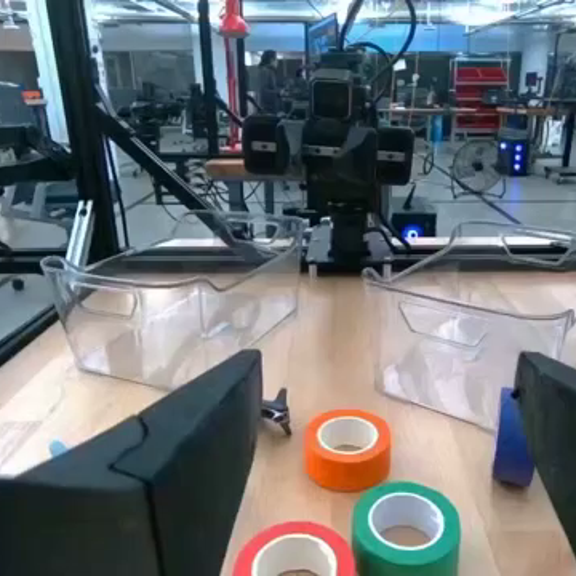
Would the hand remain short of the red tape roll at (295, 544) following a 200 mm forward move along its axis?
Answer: no
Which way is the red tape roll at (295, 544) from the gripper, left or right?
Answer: left
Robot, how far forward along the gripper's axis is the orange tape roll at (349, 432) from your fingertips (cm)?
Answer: around 21.8 cm
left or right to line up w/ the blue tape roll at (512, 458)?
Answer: right
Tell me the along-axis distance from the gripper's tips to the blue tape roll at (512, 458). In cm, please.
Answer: around 17.4 cm
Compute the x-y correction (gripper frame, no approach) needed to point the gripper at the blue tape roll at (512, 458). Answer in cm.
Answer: right by 9.5 cm / down by 16.0 cm
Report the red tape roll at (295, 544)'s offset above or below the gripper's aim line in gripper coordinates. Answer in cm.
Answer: down by 17.0 cm
